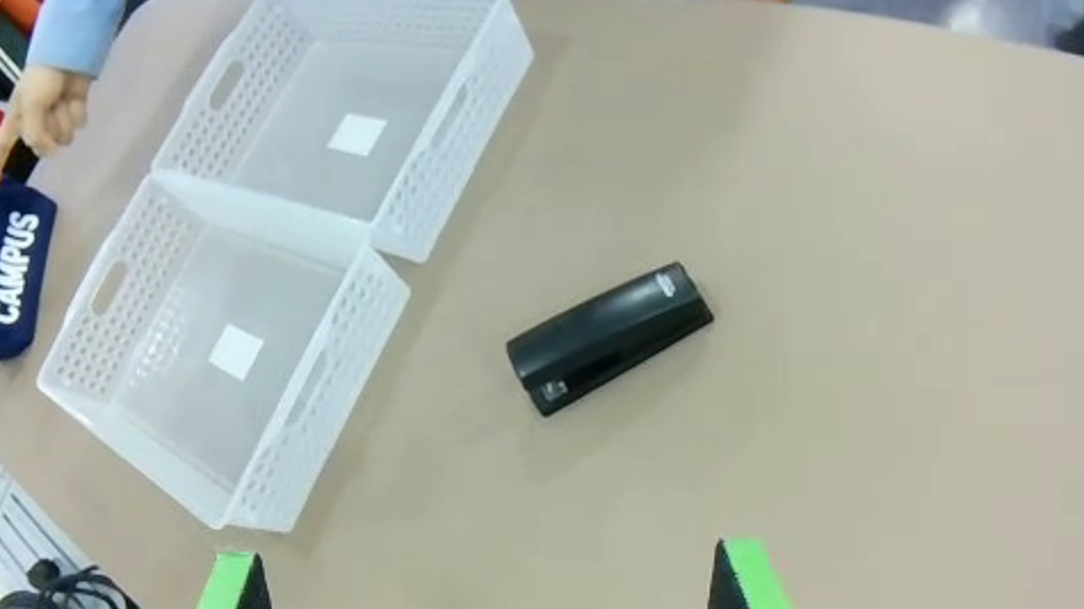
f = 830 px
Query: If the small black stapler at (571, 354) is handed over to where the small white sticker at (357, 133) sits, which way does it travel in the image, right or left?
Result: Left.
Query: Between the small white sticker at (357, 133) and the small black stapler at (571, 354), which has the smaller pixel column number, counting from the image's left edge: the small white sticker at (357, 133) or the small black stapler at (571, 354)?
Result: The small white sticker.
